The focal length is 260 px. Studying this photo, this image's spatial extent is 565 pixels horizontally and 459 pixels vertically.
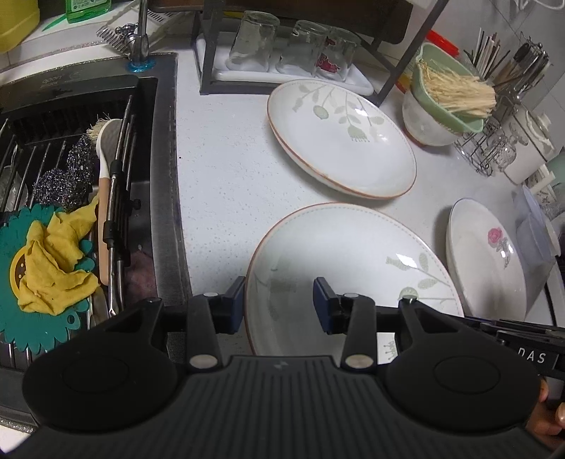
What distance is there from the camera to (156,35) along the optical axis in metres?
0.289

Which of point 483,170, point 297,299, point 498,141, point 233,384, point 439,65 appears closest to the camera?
point 233,384

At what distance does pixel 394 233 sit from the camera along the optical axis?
0.214 metres

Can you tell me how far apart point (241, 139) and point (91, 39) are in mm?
345

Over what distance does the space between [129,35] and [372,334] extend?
410mm

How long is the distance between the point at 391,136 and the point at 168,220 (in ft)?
0.915

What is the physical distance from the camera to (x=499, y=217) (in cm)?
38.0

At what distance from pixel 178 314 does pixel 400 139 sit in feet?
1.036

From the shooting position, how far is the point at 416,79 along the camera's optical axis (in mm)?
300

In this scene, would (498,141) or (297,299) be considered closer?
(297,299)

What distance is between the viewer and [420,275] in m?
0.205

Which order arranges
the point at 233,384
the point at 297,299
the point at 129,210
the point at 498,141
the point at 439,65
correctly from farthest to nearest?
the point at 498,141 > the point at 439,65 > the point at 129,210 > the point at 297,299 > the point at 233,384

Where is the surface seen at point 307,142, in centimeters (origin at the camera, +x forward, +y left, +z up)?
(28.5, -2.9, 8.7)

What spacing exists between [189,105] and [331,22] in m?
0.252

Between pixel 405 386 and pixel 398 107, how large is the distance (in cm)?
49.5

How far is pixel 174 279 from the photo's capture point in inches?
6.86

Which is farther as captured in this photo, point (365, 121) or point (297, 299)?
point (365, 121)

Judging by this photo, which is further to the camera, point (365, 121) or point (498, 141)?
point (498, 141)

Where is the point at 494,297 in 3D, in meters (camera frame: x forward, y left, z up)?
(0.262, -0.291, -0.104)

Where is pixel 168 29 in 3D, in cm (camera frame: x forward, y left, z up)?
(29.9, 17.4, 29.6)

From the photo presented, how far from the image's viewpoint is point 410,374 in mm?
51

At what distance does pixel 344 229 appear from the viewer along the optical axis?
0.209m

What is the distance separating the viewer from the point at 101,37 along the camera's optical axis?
0.254 m
